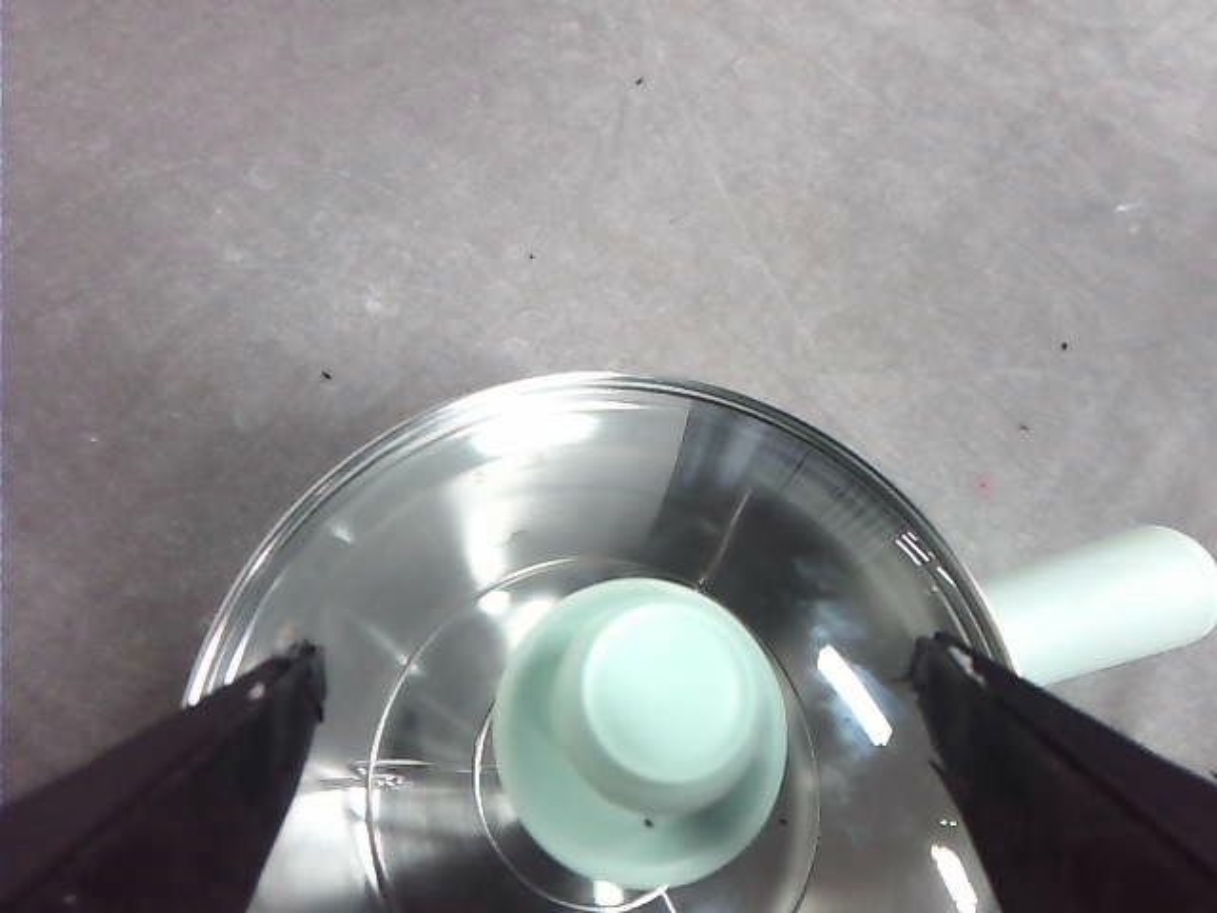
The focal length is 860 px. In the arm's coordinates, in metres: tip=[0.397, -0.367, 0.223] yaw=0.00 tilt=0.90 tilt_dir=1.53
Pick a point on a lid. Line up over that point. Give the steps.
Lid: pixel (529, 493)
Where the gripper would land: (628, 673)
Offset right in the picture ≈ -0.020 m
Offset up in the picture ≈ 0.060 m
Picture right, in the arm's axes = (cos(yaw), sin(yaw)) = (cos(0.00), sin(0.00)) = (1.000, 0.000)
Picture up, in the arm's axes = (-sin(yaw), cos(yaw)) = (0.000, 1.000)
Move = offset right × picture right + offset up × picture up = -0.020 × (1.000, 0.000) + 0.060 × (0.000, 1.000) = (-0.020, 0.060) m
New position = tip + move = (0.397, -0.367) + (-0.020, 0.060) = (0.377, -0.307) m
Distance to move = √((-0.020)² + 0.060²) = 0.063 m
Lined up before the move (within 0.02 m)? 0.063 ≥ 0.02, so no
